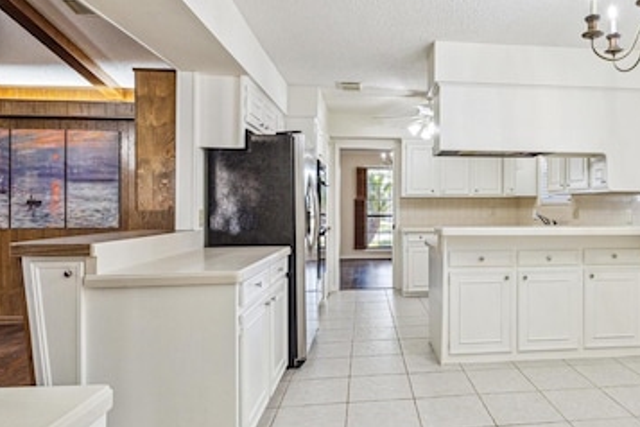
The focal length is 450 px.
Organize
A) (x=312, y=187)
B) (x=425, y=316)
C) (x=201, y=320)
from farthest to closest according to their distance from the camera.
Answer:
(x=425, y=316) > (x=312, y=187) > (x=201, y=320)

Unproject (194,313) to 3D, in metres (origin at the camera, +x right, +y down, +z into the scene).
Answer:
(-0.52, 0.44, 2.21)

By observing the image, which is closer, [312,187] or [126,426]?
[126,426]

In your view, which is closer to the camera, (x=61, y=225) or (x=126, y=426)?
(x=126, y=426)

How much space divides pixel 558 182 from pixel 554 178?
0.12 metres

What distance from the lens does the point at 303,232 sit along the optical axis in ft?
11.2

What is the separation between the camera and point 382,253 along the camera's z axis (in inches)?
388

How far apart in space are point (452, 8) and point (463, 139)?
979 millimetres

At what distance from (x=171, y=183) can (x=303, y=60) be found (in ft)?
5.04

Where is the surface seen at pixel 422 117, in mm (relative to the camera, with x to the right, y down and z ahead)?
(1137, -1046, 4751)

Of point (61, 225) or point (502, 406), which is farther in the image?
point (61, 225)

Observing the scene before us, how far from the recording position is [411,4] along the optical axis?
8.68 feet

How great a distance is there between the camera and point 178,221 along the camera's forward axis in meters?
3.20

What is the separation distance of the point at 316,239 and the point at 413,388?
1498 mm

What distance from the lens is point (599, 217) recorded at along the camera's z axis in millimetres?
3707

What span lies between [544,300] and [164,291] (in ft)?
8.44

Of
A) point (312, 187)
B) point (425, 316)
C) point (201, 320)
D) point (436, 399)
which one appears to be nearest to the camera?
point (201, 320)

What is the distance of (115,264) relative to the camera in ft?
7.77

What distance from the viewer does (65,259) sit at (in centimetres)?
221

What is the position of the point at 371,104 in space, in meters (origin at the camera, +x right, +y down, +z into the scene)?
(0.69, -1.35, 5.53)

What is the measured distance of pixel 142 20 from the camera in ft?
7.72

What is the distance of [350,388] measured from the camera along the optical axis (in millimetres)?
2992

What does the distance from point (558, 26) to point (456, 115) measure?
0.93 meters
